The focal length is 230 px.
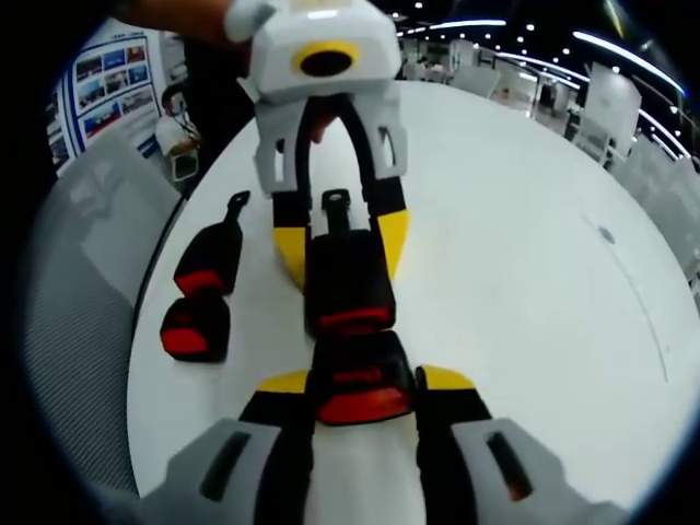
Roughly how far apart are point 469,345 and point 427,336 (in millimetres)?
30

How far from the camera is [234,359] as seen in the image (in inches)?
5.14

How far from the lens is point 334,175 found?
0.268 meters

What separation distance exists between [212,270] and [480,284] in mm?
198

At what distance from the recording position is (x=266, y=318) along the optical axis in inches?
5.90

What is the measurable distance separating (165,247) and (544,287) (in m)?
0.403

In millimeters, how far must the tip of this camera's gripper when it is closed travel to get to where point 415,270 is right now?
84

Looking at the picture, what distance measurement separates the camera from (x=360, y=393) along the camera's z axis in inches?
3.64

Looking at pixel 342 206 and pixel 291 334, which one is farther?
pixel 342 206

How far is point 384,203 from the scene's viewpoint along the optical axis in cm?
14.0

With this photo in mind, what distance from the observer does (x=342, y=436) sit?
0.333ft

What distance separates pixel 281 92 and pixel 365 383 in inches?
5.88

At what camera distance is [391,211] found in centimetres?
14.2

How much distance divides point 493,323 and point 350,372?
106 millimetres

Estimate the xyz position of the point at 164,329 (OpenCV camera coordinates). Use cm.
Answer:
(-12.9, 4.1, 11.0)

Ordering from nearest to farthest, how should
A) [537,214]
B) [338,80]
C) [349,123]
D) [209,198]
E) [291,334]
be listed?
[338,80]
[349,123]
[291,334]
[537,214]
[209,198]

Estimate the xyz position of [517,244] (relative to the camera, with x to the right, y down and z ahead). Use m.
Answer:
(0.154, -0.023, 0.184)

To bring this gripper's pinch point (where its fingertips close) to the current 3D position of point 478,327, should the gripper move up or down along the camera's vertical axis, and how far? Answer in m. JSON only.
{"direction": "up", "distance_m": 0.022}

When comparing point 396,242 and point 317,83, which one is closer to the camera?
point 317,83

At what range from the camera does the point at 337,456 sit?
0.094m

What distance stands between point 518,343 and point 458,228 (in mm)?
117

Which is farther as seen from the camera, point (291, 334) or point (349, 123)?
point (291, 334)

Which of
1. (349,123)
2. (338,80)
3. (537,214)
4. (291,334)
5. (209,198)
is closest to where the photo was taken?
(338,80)

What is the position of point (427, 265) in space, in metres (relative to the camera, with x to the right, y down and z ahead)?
(0.054, -0.002, 0.173)

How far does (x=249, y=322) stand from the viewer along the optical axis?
0.148 m

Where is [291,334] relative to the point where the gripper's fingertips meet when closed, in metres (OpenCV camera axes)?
(-0.047, -0.019, 0.017)

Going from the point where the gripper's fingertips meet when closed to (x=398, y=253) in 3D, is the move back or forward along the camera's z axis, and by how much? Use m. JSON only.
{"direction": "forward", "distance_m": 0.027}
